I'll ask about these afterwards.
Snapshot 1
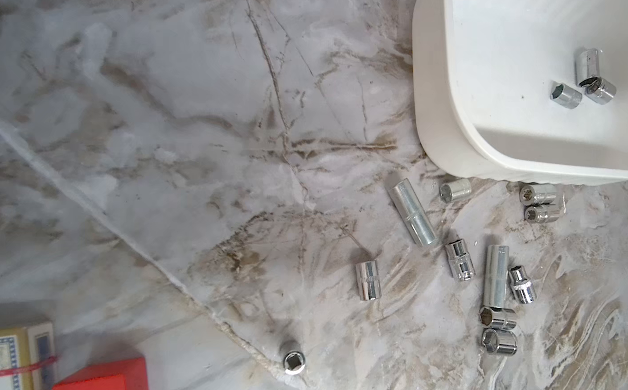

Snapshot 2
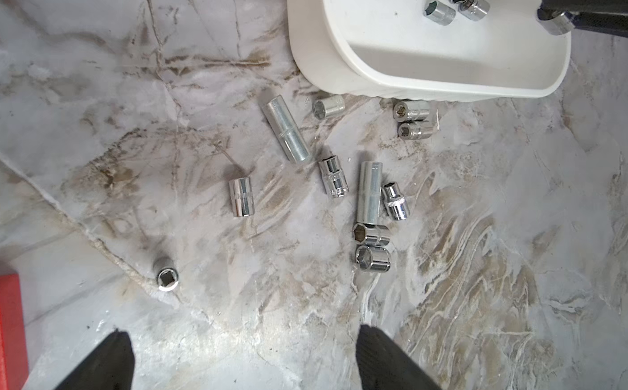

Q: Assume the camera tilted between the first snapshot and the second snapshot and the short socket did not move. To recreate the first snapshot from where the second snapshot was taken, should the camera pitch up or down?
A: up
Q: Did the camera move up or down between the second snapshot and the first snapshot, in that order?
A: up
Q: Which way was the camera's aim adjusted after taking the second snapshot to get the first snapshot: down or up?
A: up
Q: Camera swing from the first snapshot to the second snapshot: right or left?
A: right
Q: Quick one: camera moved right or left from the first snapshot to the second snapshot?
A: right
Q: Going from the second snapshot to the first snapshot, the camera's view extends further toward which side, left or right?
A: left
